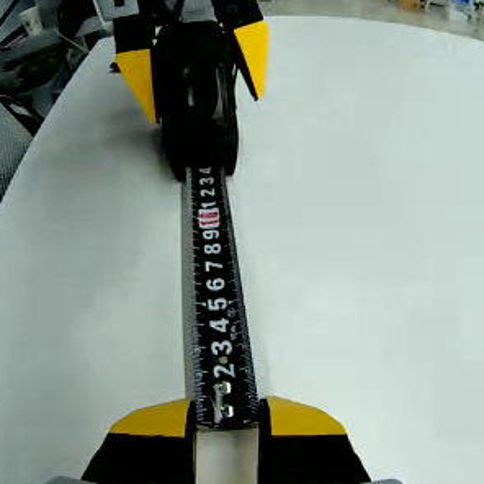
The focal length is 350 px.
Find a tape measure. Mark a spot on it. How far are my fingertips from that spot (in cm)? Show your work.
Where the fingertips would meet: at (240, 387), depth ≈ 12.5 cm
Tape measure: at (221, 357), depth ≈ 12.9 cm
Forward = object depth − fingertip depth = 12.9 − 12.5 = 0.4 cm
Right of the fingertips ≈ -0.7 cm
Down from the fingertips ≈ -1.2 cm
Total distance = √(forward² + right² + down²) = √(0.4² + (-0.7)² + (-1.2)²) = 1.4 cm
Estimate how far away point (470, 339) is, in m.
0.137
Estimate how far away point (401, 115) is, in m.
0.260
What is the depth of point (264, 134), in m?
0.244
